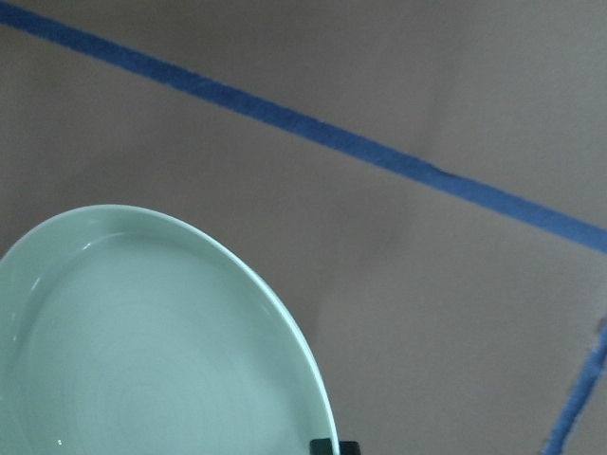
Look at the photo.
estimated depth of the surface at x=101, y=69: 21.3 cm
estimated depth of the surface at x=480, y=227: 20.3 cm
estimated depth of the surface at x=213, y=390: 18.3 cm
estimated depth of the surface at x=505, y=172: 20.1 cm
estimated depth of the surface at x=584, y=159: 19.9 cm
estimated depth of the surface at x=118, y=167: 21.5 cm
